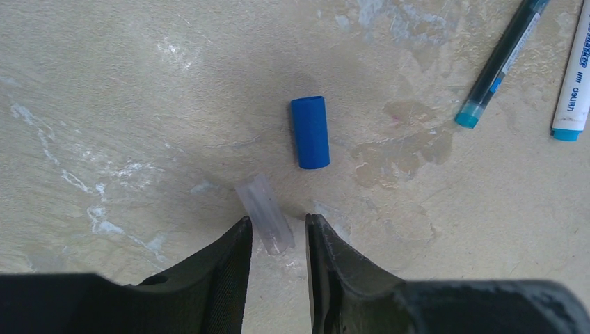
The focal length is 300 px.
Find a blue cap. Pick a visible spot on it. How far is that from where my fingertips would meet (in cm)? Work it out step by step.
Where the fingertips would meet: at (283, 218), depth: about 14.8 cm
Blue cap: at (308, 107), depth: about 12.7 cm
Ahead = object depth - fingertip depth = 12.7 - 14.8 = -2.1 cm
Right of the fingertips: about 1.2 cm
Down from the fingertips: about -5.1 cm
Straight-line distance = sqrt(ahead^2 + right^2 + down^2) = sqrt((-2.1)^2 + 1.2^2 + (-5.1)^2) = 5.6 cm
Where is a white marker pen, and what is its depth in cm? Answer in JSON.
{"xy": [568, 121], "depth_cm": 16.3}
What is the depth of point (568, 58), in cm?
16.1
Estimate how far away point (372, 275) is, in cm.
8.3
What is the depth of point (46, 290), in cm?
3.3
